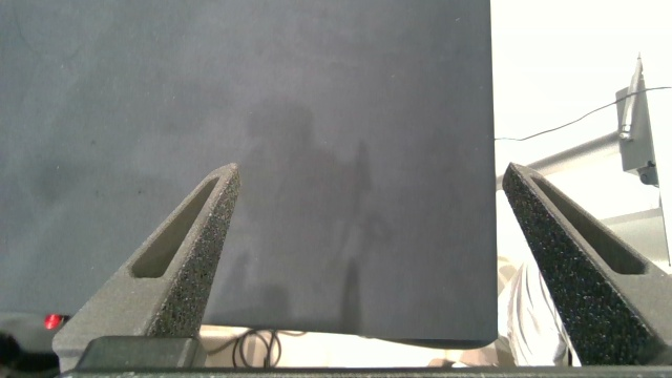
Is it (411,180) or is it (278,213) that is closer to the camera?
(278,213)

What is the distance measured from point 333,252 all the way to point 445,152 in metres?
0.171

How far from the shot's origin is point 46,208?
27.8cm

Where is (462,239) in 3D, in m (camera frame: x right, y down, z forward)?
(0.131, 0.055, 0.368)

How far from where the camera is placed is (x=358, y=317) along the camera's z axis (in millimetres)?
326

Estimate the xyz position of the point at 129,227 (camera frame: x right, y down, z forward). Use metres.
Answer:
(-0.181, 0.033, 0.291)

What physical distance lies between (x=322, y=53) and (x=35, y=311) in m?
0.346

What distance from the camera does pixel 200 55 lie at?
339 millimetres

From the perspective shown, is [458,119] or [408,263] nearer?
[408,263]

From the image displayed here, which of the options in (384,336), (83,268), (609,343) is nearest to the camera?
(609,343)

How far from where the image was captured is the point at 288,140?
34.4 centimetres

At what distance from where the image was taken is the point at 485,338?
35.1 cm

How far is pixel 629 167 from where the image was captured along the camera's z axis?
0.613 meters

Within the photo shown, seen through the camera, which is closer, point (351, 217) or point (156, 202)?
point (156, 202)

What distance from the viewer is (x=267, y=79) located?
0.352 meters

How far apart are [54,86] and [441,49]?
401 millimetres

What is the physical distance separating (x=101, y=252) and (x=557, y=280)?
0.322 m

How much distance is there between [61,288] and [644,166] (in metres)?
0.811

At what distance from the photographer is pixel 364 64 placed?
0.384 meters

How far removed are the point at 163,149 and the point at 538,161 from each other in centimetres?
83.7

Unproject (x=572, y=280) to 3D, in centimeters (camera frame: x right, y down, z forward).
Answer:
(6.0, 2.4, 8.7)

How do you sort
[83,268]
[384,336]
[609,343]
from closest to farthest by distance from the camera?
[609,343], [83,268], [384,336]

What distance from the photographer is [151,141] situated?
1.018 ft
